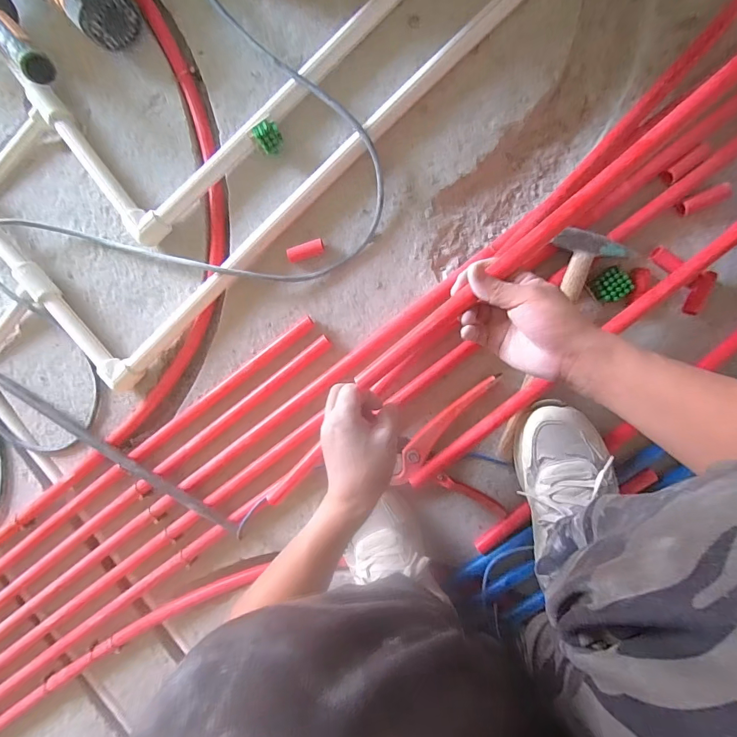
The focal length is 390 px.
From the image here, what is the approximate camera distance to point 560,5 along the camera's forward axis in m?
0.485

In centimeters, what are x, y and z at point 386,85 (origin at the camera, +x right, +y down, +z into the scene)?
(2.5, -38.5, 52.4)

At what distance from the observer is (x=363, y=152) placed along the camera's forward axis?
1.695ft

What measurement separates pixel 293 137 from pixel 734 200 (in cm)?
57.7

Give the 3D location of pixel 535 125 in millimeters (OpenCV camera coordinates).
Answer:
(228, -330, 524)

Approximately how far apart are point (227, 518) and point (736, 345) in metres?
0.737

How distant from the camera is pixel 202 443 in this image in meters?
0.583

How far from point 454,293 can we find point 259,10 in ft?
1.616

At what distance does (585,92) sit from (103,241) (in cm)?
73.0

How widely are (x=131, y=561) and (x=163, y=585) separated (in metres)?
0.068

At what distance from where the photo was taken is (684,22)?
18.86 inches

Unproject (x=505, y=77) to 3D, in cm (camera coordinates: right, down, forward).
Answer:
(17.9, -38.1, 50.4)

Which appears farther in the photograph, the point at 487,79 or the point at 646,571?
the point at 487,79

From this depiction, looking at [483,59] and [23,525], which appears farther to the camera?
[23,525]

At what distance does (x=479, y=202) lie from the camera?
0.538 m

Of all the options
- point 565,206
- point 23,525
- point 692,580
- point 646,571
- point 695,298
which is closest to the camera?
point 692,580

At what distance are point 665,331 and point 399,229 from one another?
0.381m

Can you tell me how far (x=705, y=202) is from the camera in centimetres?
48.1

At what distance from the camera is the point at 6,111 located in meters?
0.603

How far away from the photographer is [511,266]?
1.272 feet

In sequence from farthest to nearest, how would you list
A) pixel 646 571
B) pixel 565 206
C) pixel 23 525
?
pixel 23 525 > pixel 565 206 > pixel 646 571

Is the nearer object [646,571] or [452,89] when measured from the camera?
[646,571]

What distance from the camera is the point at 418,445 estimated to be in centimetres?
53.4
